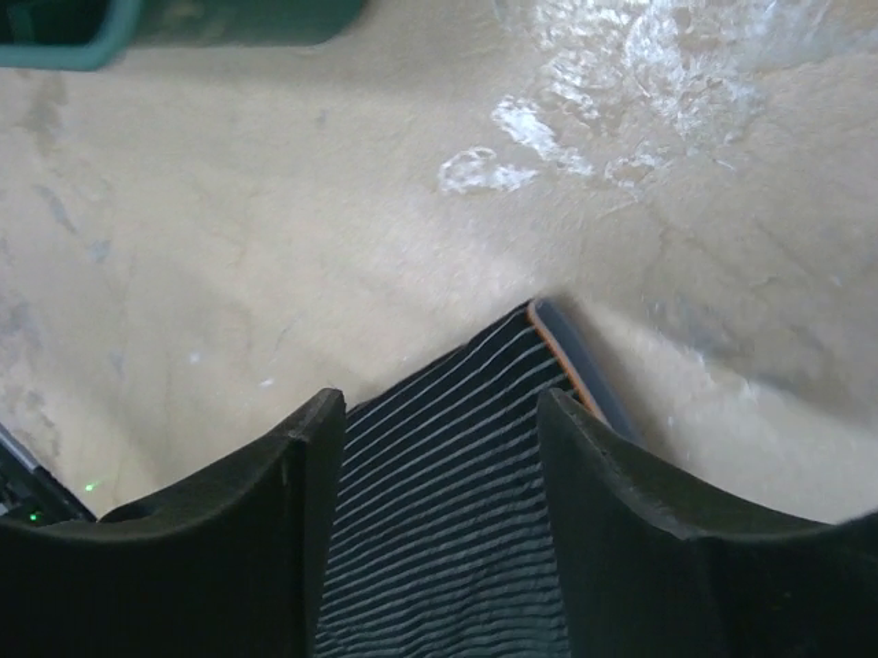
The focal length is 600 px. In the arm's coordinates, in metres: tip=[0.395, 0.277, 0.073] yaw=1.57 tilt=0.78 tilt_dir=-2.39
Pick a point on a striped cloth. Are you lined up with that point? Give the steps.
Striped cloth: at (442, 590)
Spot straight below the gripper: (523, 346)
Gap right in the picture ≈ -0.036 m
Gap up in the picture ≈ -0.121 m
Picture right, in the arm's axes = (cos(yaw), sin(yaw)) = (cos(1.57), sin(1.57)) = (0.001, 1.000)
Picture up, in the arm's axes = (-sin(yaw), cos(yaw)) = (-1.000, 0.001)
Move = gap right * picture right + gap up * picture up = -0.036 * (0.001, 1.000) + (-0.121) * (-1.000, 0.001) = (0.121, -0.036) m
Target = tip + move = (0.395, 0.277) + (0.121, -0.036) = (0.516, 0.241) m
Length of the move = sqrt(0.121^2 + (-0.036)^2) = 0.126 m
Lined up (within 0.02 m)? 0.126 >= 0.02, so no
